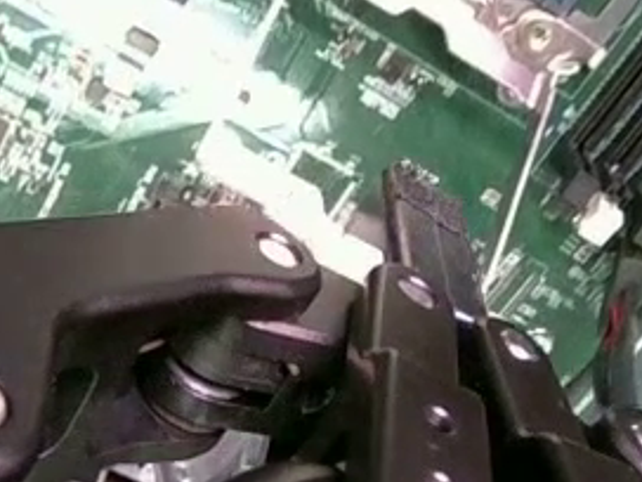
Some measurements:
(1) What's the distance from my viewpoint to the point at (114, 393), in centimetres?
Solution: 11
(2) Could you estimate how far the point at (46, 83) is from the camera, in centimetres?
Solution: 21
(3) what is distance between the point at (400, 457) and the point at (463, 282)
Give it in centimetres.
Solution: 6
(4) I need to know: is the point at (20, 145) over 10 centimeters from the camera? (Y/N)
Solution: Y
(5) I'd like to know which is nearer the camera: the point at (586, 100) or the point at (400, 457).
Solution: point at (400, 457)
